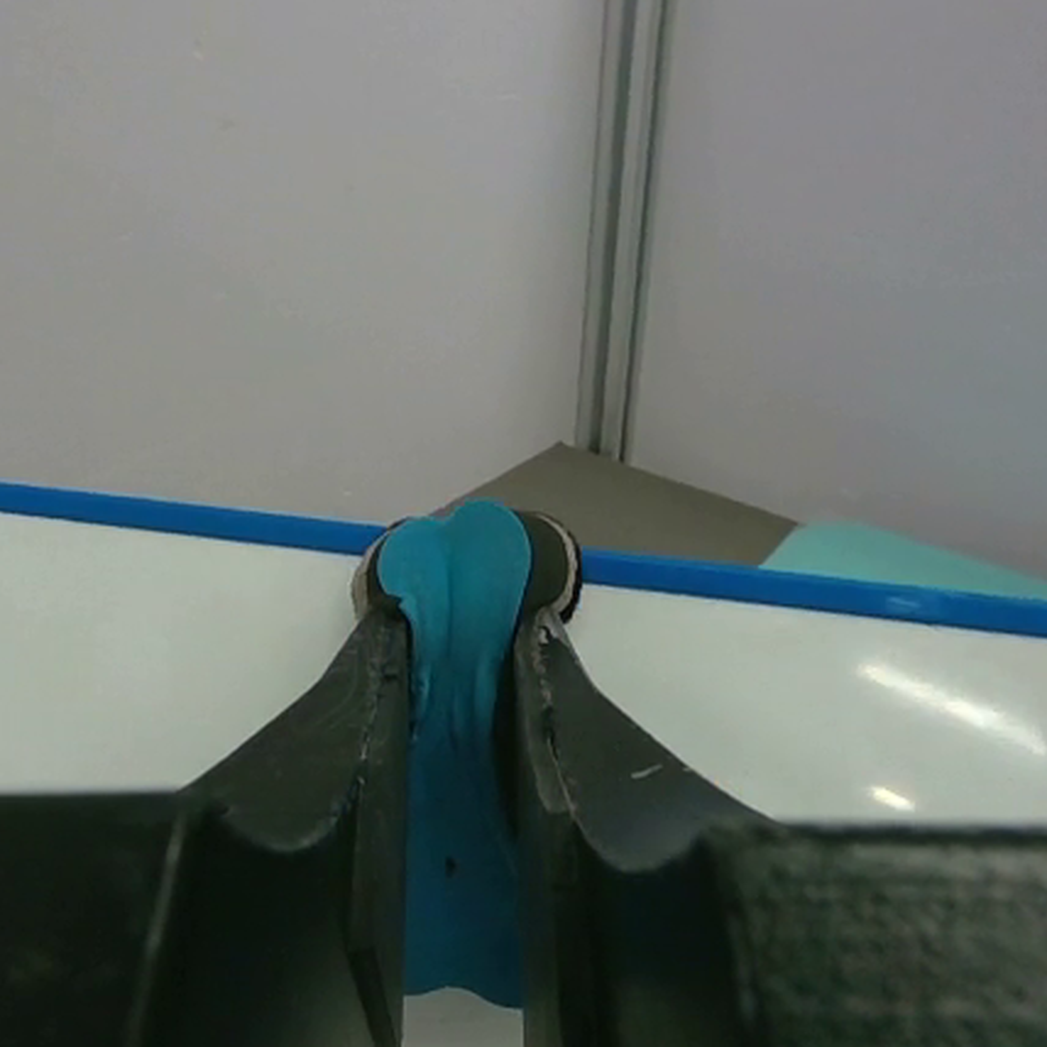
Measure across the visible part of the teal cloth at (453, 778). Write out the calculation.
Real size ≈ 6.2 cm
Opposite edges: (453, 514), (453, 984)
Size in the image = 984 − 514 = 470 px
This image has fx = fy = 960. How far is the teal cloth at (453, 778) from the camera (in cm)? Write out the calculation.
Distance from the camera = focal length × real size / size in the image = 960 × 6.2 / 470 = 12.7 cm
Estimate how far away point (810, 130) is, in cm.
51.7
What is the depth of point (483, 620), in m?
0.13
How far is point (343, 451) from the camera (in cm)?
50.1
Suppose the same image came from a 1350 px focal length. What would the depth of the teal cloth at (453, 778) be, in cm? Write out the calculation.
Distance from the camera = focal length × real size / size in the image = 1350 × 6.2 / 470 = 17.8 cm
